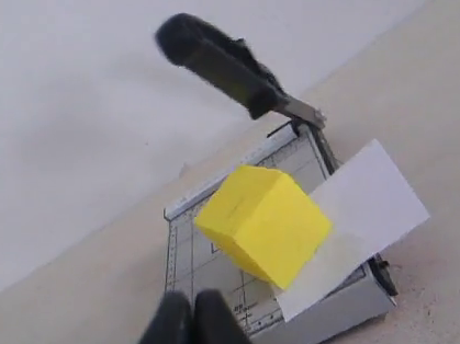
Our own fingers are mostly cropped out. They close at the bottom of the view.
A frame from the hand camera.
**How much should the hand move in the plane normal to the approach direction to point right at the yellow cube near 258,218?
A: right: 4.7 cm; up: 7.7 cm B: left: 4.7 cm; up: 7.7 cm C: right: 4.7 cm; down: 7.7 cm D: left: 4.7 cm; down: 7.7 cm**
C: right: 4.7 cm; down: 7.7 cm

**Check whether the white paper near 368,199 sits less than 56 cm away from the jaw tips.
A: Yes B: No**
A: Yes

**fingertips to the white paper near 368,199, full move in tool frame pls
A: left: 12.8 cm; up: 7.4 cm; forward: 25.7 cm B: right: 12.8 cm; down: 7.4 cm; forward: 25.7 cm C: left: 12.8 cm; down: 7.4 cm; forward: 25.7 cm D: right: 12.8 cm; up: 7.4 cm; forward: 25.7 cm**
B: right: 12.8 cm; down: 7.4 cm; forward: 25.7 cm

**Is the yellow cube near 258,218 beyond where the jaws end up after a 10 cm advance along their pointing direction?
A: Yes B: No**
A: Yes

